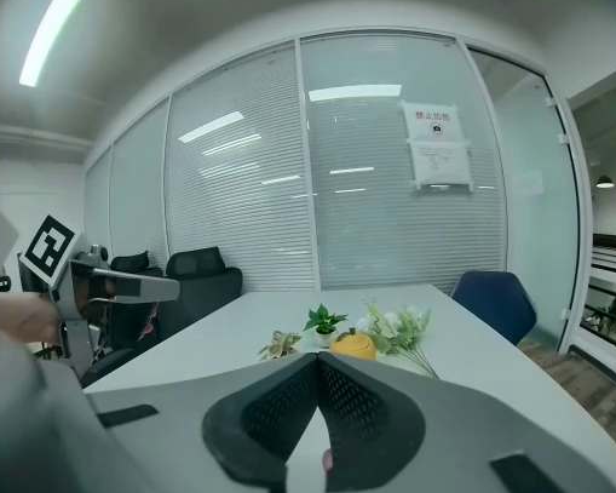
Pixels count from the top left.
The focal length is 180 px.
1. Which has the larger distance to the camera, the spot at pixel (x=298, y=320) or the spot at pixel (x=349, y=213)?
the spot at pixel (x=349, y=213)
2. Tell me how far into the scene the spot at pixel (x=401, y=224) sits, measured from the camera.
about 33.8 in
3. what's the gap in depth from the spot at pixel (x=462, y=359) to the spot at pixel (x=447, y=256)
about 21.0 in
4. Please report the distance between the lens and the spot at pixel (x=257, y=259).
about 40.5 in
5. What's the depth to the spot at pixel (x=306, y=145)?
about 36.3 in
